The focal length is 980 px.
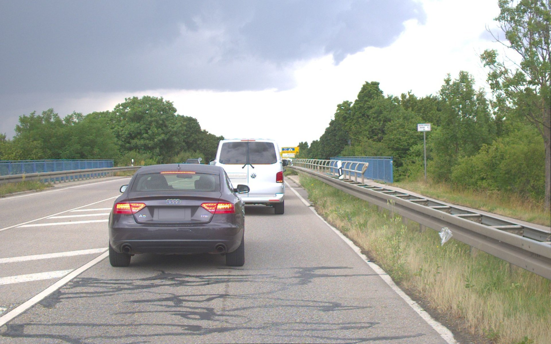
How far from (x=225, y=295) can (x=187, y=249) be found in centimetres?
165

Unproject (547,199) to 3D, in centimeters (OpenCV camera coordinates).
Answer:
(797, 91, 2862)

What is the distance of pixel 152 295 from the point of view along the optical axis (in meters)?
10.8

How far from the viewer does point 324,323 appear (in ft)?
29.6

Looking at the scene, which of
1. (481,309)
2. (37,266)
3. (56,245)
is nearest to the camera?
(481,309)

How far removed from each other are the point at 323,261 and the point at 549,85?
13361mm

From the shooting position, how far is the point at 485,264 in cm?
1156

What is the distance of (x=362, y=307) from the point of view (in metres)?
9.87

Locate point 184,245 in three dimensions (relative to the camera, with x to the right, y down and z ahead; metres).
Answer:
(-1.13, 0.97, 12.41)

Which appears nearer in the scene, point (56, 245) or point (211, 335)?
point (211, 335)

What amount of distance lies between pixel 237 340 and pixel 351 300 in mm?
2580

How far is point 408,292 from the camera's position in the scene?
1115 cm

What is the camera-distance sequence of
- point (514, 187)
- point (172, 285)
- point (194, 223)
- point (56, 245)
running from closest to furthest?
point (172, 285) < point (194, 223) < point (56, 245) < point (514, 187)

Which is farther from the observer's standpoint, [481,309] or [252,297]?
[252,297]

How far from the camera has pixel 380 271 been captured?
12953 millimetres

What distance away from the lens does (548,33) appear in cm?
2629

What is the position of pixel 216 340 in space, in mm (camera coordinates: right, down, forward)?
(-474, 1427, 8191)

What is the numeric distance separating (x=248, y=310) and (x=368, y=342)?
6.26ft

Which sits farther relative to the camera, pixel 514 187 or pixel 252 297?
pixel 514 187

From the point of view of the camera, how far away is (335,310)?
32.0ft

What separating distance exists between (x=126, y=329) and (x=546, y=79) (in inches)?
773

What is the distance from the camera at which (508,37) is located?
2669 cm

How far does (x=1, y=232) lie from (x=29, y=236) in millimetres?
1378
